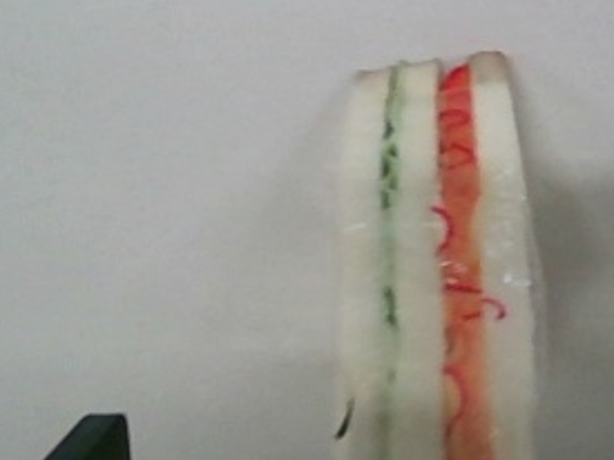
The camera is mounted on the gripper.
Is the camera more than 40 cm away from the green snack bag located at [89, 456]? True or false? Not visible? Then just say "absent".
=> absent
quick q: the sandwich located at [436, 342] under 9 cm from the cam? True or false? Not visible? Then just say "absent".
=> false
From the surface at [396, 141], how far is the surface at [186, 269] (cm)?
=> 8.9 cm
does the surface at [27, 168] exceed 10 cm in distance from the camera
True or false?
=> true
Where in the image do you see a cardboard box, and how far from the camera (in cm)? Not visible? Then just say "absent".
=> absent
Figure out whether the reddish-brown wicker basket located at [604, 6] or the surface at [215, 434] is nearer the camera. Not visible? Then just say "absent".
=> absent
